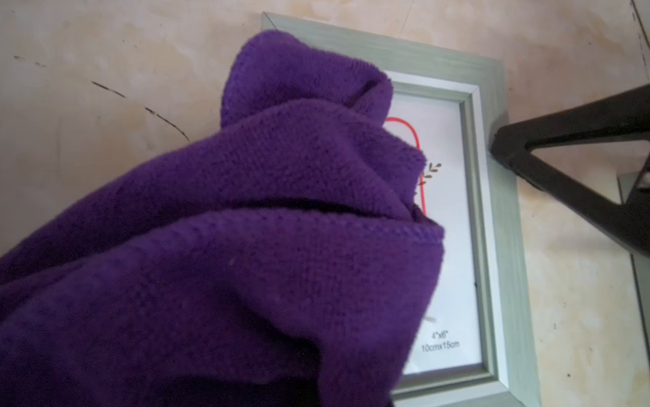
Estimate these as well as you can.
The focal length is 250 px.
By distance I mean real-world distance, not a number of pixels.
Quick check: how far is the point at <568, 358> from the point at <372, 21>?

9 inches

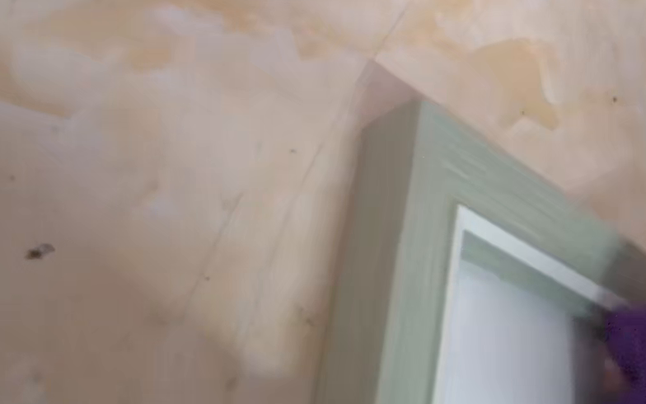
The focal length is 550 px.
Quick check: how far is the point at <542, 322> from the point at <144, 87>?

5 inches

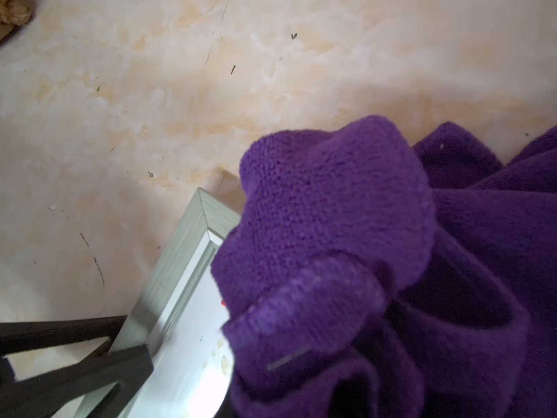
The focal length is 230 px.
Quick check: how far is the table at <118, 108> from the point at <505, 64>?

11 inches

